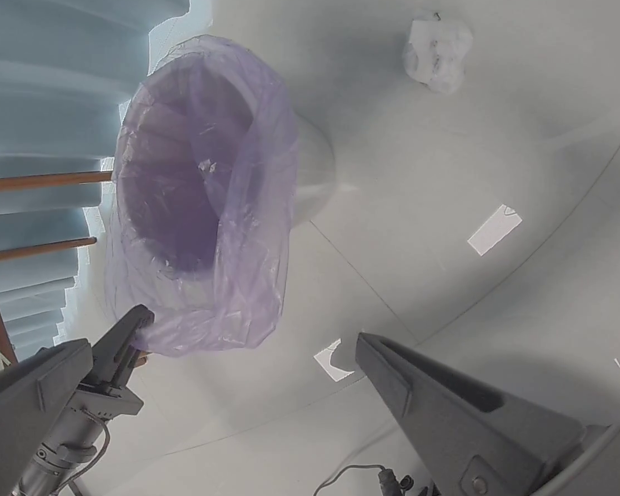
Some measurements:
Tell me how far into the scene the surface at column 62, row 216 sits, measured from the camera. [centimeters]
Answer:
61.8 centimeters
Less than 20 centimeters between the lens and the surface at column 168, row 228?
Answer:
No
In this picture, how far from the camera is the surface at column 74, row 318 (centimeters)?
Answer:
90.8 centimeters
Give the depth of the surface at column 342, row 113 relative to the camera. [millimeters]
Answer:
410 millimeters
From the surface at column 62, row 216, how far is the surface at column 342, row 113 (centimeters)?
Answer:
79.3 centimeters
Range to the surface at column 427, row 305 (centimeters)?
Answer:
41.6 centimeters
